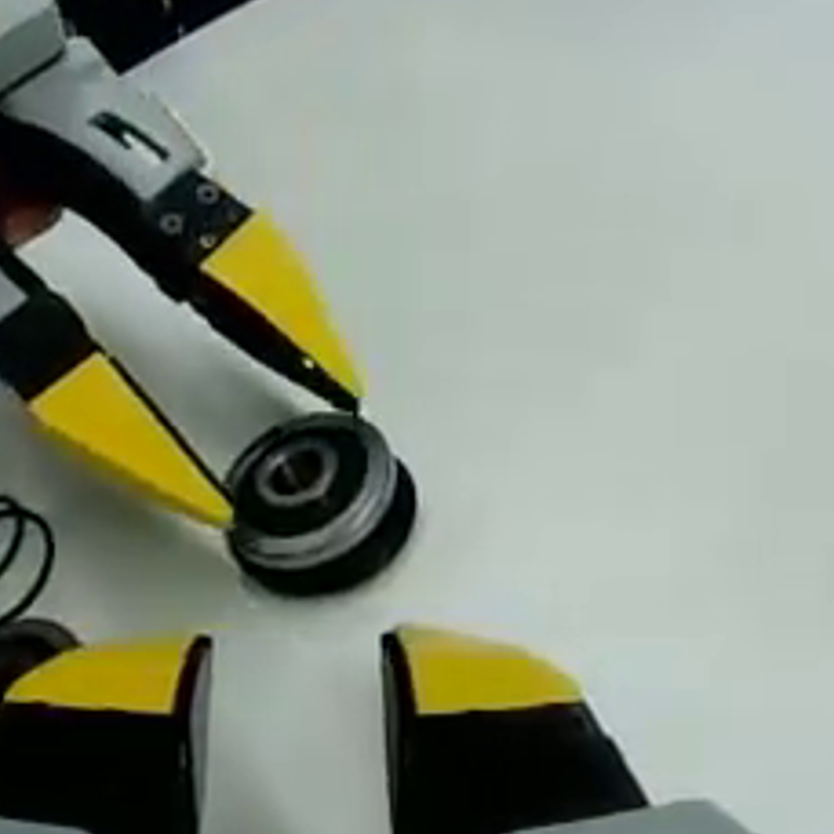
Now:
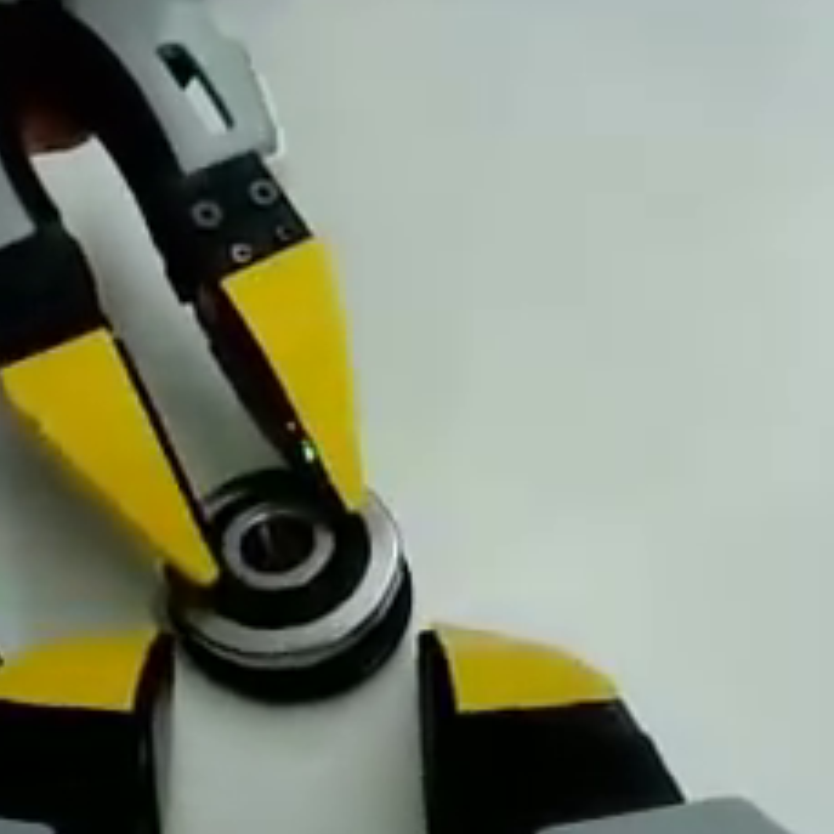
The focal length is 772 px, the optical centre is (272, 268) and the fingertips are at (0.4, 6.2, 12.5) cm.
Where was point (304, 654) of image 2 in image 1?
[323, 559]
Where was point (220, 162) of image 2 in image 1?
[168, 184]
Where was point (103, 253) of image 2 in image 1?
[88, 296]
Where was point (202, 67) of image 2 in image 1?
[129, 122]
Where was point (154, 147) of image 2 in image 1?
[116, 193]
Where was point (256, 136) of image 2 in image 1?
[189, 158]
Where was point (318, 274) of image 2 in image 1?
[272, 239]
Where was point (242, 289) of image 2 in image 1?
[218, 265]
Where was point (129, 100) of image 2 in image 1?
[82, 166]
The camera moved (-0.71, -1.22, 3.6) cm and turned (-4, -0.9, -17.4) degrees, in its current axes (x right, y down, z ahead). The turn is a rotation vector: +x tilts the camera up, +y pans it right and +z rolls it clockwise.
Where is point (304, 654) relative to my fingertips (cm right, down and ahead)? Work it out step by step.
In image 1: (323, 559)
Lens distortion: too large to triangulate
Depth by eye ≈ 11.1 cm
Right of the camera ≈ 0.5 cm
Down from the camera ≈ 6.1 cm
From the fingertips = (right, down, depth) − fingertips = (0.5, 6.1, 11.1) − (0.4, 6.2, 12.5) = (0.1, -0.1, -1.4) cm
If I closed now, would that point be between the fingertips? yes
